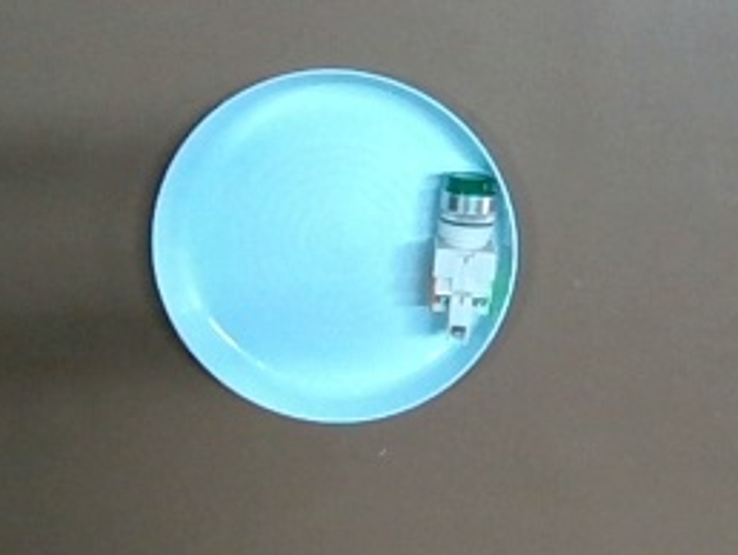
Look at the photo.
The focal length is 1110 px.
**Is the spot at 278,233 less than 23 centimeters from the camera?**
No

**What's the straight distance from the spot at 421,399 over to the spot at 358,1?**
About 206 millimeters

